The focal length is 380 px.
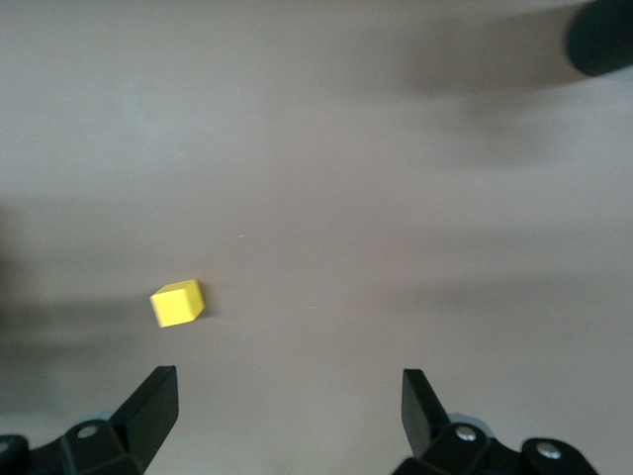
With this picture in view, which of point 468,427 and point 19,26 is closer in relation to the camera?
point 468,427

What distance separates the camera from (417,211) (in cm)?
55.1

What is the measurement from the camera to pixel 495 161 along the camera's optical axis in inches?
21.07

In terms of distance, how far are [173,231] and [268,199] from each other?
0.494ft

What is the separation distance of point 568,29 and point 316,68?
0.335 m

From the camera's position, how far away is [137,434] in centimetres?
11.8

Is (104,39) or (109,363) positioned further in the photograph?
(109,363)

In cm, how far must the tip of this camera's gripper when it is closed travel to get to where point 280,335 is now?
44.4

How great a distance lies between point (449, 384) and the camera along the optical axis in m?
0.604

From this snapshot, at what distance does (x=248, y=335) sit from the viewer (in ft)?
1.960

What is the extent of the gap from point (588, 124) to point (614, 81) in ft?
0.200

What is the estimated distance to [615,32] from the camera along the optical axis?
41.1cm

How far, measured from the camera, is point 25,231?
0.572 metres

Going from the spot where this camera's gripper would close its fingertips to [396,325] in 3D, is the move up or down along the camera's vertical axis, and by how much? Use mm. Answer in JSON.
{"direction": "down", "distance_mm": 72}

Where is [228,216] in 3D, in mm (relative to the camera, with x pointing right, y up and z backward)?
(-132, 33, -560)

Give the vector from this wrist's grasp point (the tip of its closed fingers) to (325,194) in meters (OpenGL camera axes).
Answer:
(0.021, 0.124, -0.386)

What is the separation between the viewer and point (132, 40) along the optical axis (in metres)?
0.515

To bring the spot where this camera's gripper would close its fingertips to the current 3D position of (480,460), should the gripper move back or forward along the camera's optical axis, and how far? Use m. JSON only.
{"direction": "back", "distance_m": 0.068}

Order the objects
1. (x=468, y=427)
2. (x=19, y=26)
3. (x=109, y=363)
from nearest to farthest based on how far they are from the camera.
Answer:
(x=468, y=427), (x=19, y=26), (x=109, y=363)

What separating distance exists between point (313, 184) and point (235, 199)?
11.4 centimetres

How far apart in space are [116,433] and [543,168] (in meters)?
0.588

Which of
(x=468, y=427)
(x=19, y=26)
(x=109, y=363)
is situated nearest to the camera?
(x=468, y=427)

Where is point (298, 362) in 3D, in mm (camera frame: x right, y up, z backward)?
(-33, -195, -604)

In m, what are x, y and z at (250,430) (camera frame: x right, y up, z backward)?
(-0.113, -0.319, -0.632)

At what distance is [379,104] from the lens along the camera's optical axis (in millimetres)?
524

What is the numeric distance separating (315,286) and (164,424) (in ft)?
1.457

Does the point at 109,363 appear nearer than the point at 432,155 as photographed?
No
